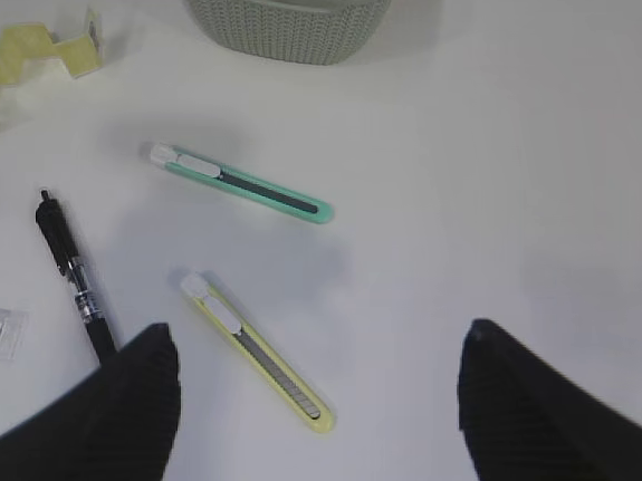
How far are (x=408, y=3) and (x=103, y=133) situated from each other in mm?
257

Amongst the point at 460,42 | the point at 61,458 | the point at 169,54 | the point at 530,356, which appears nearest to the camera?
the point at 61,458

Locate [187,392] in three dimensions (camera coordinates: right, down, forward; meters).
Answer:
(-0.081, 0.092, 0.337)

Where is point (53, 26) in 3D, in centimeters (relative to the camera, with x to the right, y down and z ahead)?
(-19.5, -15.6, 39.8)

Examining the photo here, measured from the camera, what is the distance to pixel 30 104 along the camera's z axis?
0.379 meters

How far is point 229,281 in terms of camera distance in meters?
0.359

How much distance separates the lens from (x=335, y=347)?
0.355m

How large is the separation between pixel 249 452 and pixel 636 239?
0.308 meters

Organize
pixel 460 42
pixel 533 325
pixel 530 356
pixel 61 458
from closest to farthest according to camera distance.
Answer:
pixel 61 458 < pixel 530 356 < pixel 533 325 < pixel 460 42

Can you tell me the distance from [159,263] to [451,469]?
224 millimetres

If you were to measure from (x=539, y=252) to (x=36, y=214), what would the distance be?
0.338m

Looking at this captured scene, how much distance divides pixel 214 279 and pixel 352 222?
10.1 centimetres

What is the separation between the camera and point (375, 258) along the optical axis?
0.375m

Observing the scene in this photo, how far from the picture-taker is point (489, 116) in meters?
0.417

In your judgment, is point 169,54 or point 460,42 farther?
point 460,42

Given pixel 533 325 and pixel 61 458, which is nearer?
pixel 61 458

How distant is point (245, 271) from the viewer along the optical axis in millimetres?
362

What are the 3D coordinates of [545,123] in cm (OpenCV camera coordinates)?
(17.3, -9.0, 42.1)

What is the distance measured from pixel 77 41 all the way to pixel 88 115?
0.049 m

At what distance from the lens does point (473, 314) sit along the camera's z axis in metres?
0.371

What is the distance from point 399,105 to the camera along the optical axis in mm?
412

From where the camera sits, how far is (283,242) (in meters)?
0.371

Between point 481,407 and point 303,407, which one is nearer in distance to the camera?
point 481,407
